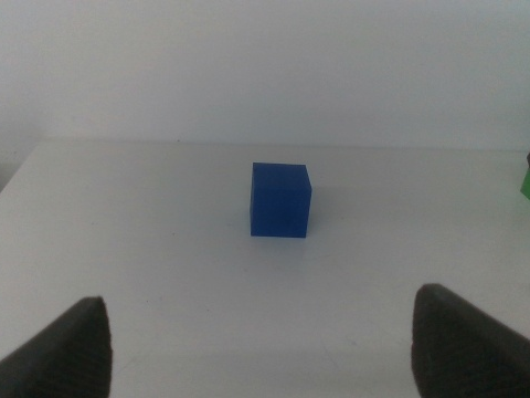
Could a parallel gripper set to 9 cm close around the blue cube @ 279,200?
Yes
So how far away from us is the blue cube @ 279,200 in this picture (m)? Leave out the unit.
0.440
